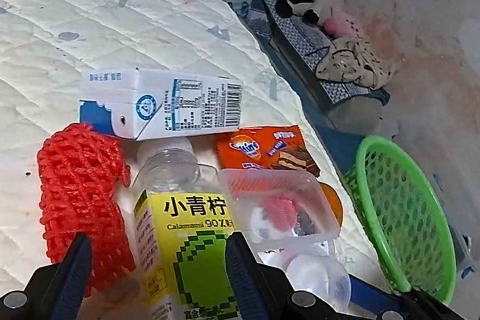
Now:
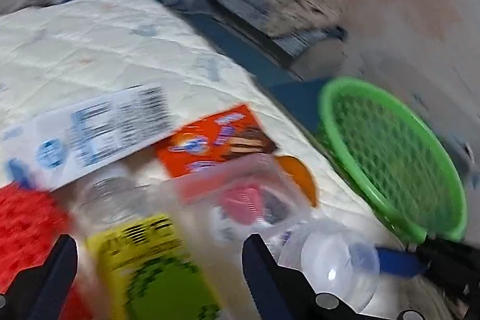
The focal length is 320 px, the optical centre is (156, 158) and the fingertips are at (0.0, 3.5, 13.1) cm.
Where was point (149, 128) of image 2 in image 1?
[222, 118]
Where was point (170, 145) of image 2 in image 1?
[229, 140]
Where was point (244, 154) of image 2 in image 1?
[290, 169]
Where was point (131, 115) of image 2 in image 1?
[213, 101]
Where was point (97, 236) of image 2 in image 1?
[158, 195]
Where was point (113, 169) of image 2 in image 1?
[183, 143]
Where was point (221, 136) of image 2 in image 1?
[273, 147]
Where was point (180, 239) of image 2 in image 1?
[232, 221]
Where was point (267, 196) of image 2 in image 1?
[301, 211]
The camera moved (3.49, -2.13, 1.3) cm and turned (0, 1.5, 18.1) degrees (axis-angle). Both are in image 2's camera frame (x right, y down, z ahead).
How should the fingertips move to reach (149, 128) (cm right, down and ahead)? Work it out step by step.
Same point in image 1: (222, 118)
Lens distortion: small
Without the rotation = (222, 118) rotated by (0, -1.5, -18.1) degrees = (198, 101)
Parallax in x = 198 - 149 = 49 px
Pixels from centre = 198 - 156 = 42 px
Depth = (focal length * move right - pixels from centre * move ahead) / parallax = (320 * 3.49 - 42 * 1.3) / 49 = (1116.8 - 54.6) / 49 = 1062.2 / 49 = 21.7 cm
Right of the camera = (x - centre x) * depth / focal length = (149 - 156) * 21.7 / 320 = -0.5 cm
Down from the camera = (y - centre y) * depth / focal length = (128 - 158) * 21.7 / 320 = -2.0 cm
Offset = (right, down, depth) - fingertips = (-0.5, -2.0, 21.7) - (0.0, 3.5, 13.1) = (-0.5, -5.5, 8.6) cm
Would the fingertips close on that exact spot? no
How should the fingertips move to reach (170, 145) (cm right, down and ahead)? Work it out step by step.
Same point in image 1: (229, 140)
Lens distortion: small
Without the rotation = (229, 140) rotated by (0, -1.5, -18.1) degrees = (211, 120)
Parallax in x = 211 - 170 = 41 px
Pixels from centre = 211 - 156 = 55 px
Depth = (focal length * move right - pixels from centre * move ahead) / parallax = (320 * 3.49 - 55 * 1.3) / 41 = (1116.8 - 71.5) / 41 = 1045.3 / 41 = 25.5 cm
Right of the camera = (x - centre x) * depth / focal length = (170 - 156) * 25.5 / 320 = 1.1 cm
Down from the camera = (y - centre y) * depth / focal length = (145 - 158) * 25.5 / 320 = -1.0 cm
Offset = (right, down, depth) - fingertips = (1.1, -1.0, 25.5) - (0.0, 3.5, 13.1) = (1.1, -4.5, 12.4) cm
Would the fingertips close on that exact spot? no
